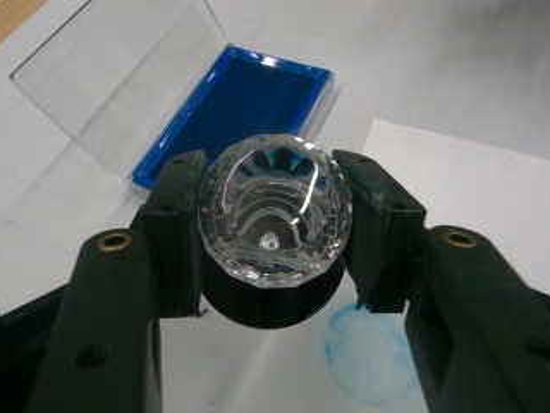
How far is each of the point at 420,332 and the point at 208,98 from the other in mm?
221

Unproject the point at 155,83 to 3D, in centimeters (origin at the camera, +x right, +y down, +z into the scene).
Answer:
(-8.2, -8.4, 25.0)

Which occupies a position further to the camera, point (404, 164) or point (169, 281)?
point (404, 164)

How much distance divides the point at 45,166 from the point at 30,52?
14.0 centimetres

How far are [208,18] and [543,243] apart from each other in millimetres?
270

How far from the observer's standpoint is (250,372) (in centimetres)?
18.8

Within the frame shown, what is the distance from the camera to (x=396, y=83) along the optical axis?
27.7 centimetres

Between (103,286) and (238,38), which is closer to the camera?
(103,286)

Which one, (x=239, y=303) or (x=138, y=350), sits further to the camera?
(x=239, y=303)

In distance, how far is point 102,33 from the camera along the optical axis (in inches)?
8.14

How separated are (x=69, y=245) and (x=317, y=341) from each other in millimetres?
162

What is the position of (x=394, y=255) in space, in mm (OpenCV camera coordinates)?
(26, 11, 83)

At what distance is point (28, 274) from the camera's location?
8.65 inches

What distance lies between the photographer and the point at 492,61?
11.11 inches

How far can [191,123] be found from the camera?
250mm

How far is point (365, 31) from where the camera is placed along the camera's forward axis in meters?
0.307

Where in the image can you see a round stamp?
[275,210]

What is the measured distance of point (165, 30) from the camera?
0.247 metres
